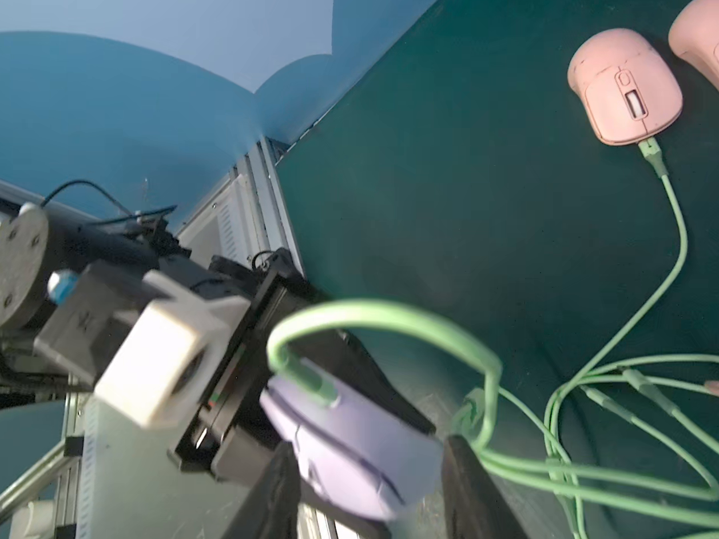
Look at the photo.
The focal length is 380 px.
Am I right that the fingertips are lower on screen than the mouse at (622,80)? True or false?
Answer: true
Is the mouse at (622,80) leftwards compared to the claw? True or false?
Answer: false
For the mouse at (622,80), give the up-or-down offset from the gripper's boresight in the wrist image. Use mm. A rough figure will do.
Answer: 64 millimetres up
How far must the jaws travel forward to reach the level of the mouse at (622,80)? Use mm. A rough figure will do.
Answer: about 261 millimetres
